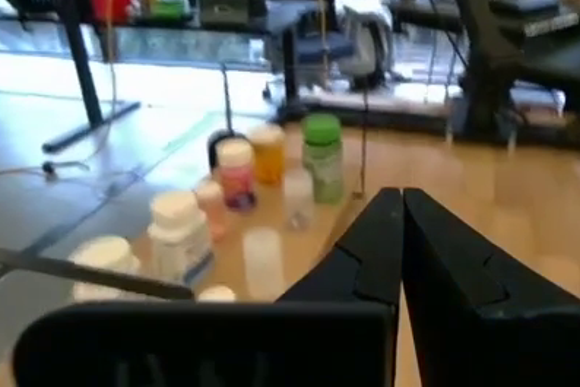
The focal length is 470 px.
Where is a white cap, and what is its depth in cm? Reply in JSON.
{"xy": [174, 209], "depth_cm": 42.2}
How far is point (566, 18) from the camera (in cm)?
106.3
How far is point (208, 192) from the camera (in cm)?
49.2
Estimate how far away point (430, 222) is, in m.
0.08
